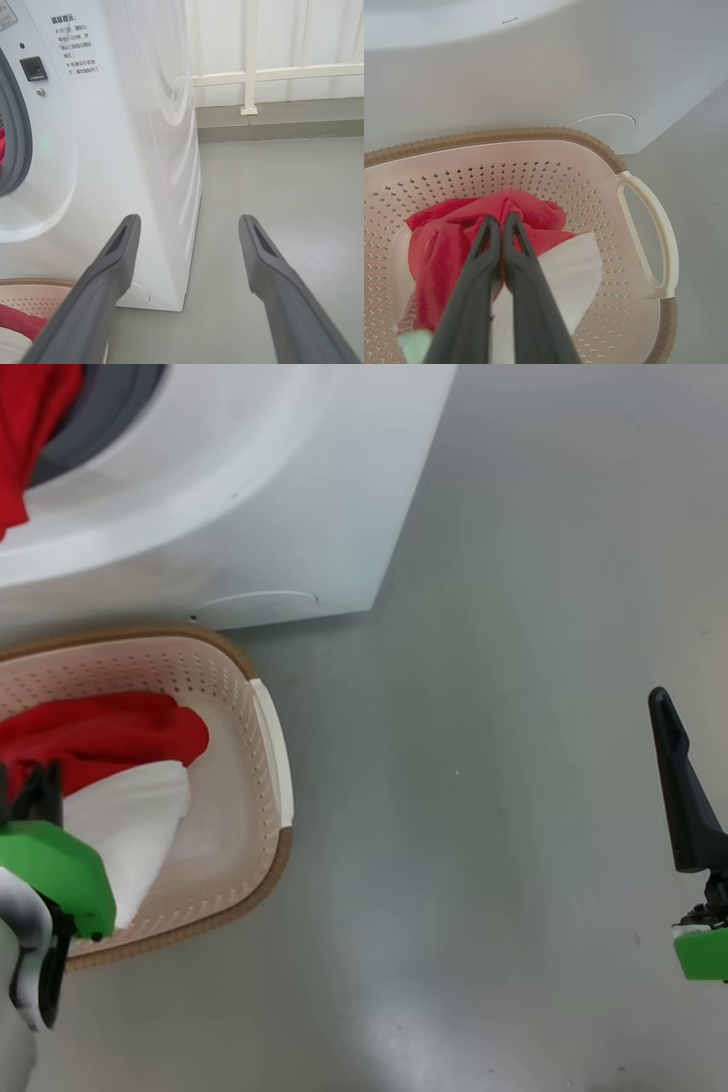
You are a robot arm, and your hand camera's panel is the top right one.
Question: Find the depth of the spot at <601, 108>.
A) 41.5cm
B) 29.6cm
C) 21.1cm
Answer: B) 29.6cm

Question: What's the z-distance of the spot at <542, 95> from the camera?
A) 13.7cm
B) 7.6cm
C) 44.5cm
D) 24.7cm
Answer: D) 24.7cm

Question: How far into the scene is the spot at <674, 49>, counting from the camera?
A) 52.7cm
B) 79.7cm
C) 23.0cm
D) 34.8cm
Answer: C) 23.0cm

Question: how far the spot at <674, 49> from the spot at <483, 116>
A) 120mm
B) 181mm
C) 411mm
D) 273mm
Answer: B) 181mm

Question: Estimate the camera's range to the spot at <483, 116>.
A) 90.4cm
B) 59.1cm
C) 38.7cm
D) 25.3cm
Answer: D) 25.3cm

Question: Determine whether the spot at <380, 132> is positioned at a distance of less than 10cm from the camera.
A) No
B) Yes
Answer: A) No

